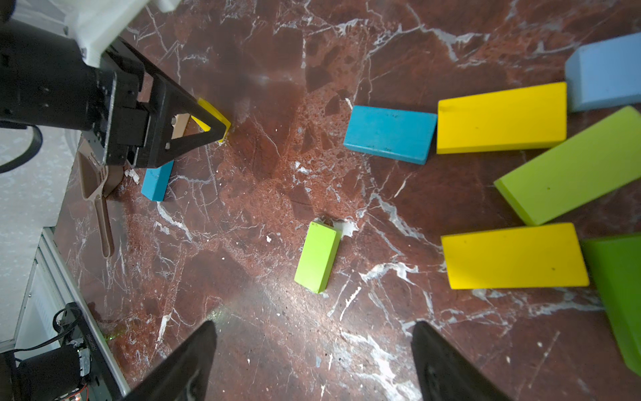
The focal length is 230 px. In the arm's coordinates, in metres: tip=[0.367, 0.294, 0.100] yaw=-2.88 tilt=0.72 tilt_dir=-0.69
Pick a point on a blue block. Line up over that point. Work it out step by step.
Blue block: at (386, 132)
Spot straight below the gripper: (367, 282)
Gap right in the image ~ 0.019 m
Gap up in the image ~ 0.103 m
Image right, in the arm's axes = (cos(yaw), sin(yaw)) = (cos(-2.88), sin(-2.88)) = (-0.966, -0.259)
Image up, in the arm's axes = (-sin(yaw), cos(yaw)) = (0.259, -0.966)
Move = gap right * image right + gap up * image up = 0.019 * (-0.966, -0.259) + 0.103 * (0.259, -0.966) = (0.008, -0.104) m
New position = tip + move = (0.367, 0.294) + (0.008, -0.104) = (0.375, 0.190) m
Distance to move = sqrt(0.008**2 + (-0.104)**2) = 0.104 m
Lined up already (within 0.02 m)? 0.104 >= 0.02, so no
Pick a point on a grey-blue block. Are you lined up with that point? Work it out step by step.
Grey-blue block: at (157, 176)
Spot straight below the gripper: (367, 282)
Gap right in the image ~ -0.263 m
Gap up in the image ~ 0.098 m
Image right, in the arm's axes = (cos(yaw), sin(yaw)) = (cos(-2.88), sin(-2.88)) = (-0.966, -0.259)
Image up, in the arm's axes = (-sin(yaw), cos(yaw)) = (0.259, -0.966)
Move = gap right * image right + gap up * image up = -0.263 * (-0.966, -0.259) + 0.098 * (0.259, -0.966) = (0.279, -0.027) m
New position = tip + move = (0.367, 0.294) + (0.279, -0.027) = (0.646, 0.267) m
Distance to move = sqrt(0.279**2 + (-0.027)**2) = 0.280 m
Lined up (within 0.02 m)? 0.280 >= 0.02, so no
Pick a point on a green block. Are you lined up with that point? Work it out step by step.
Green block: at (544, 199)
Spot straight below the gripper: (367, 282)
Gap right in the image ~ 0.101 m
Gap up in the image ~ 0.055 m
Image right, in the arm's axes = (cos(yaw), sin(yaw)) = (cos(-2.88), sin(-2.88)) = (-0.966, -0.259)
Image up, in the arm's axes = (-sin(yaw), cos(yaw)) = (0.259, -0.966)
Move = gap right * image right + gap up * image up = 0.101 * (-0.966, -0.259) + 0.055 * (0.259, -0.966) = (-0.083, -0.079) m
New position = tip + move = (0.367, 0.294) + (-0.083, -0.079) = (0.284, 0.215) m
Distance to move = sqrt((-0.083)**2 + (-0.079)**2) = 0.115 m
Lined up (within 0.02 m)? 0.115 >= 0.02, so no
